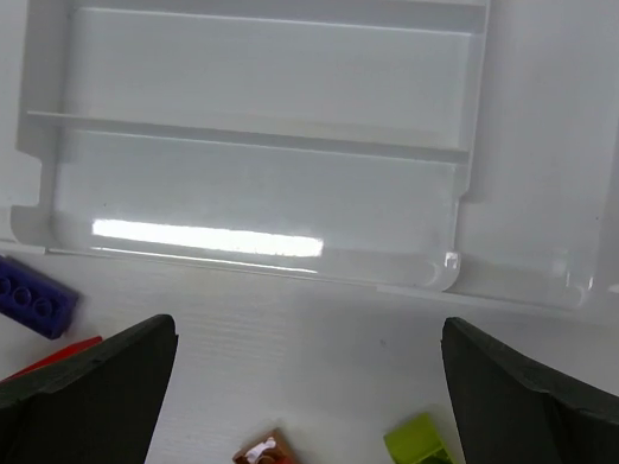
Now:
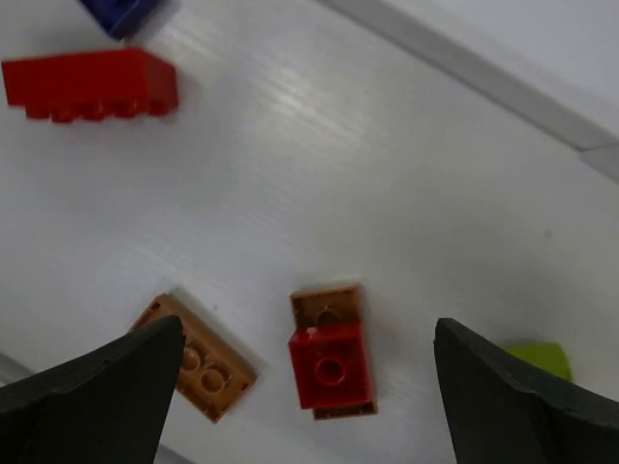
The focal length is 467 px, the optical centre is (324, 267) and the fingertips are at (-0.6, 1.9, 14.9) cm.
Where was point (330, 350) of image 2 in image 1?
out of view
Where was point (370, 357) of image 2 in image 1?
out of view
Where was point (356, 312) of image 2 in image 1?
[280, 451]
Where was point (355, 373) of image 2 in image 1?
out of view
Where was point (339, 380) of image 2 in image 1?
out of view
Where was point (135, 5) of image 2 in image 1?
[63, 311]
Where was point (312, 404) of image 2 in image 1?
out of view
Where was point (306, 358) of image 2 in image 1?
out of view
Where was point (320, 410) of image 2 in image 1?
out of view
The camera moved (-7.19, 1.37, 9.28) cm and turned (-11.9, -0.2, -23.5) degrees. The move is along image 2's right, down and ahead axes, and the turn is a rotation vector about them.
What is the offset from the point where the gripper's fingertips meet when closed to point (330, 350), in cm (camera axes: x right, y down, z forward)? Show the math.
Match in image 1: out of view, so can't triangulate
Depth ≈ 20.1 cm
Right of the camera = (x - centre x) × depth / focal length = (330 - 324) × 20.1 / 467 = 0.3 cm
Down from the camera = (y - centre y) × depth / focal length = (350 - 267) × 20.1 / 467 = 3.6 cm
From the fingertips = (right, down, depth) - fingertips = (0.3, 3.6, 20.1) - (-0.6, 1.9, 14.9) = (0.9, 1.7, 5.2) cm
Between the fingers? no
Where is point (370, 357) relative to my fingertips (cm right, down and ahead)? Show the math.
Match in image 1: out of view, so can't triangulate
Depth ≈ 22.9 cm
Right of the camera = (x - centre x) × depth / focal length = (370 - 324) × 22.9 / 467 = 2.3 cm
Down from the camera = (y - centre y) × depth / focal length = (357 - 267) × 22.9 / 467 = 4.4 cm
From the fingertips = (right, down, depth) - fingertips = (2.3, 4.4, 22.9) - (-0.6, 1.9, 14.9) = (2.9, 2.5, 8.0) cm
Between the fingers? no
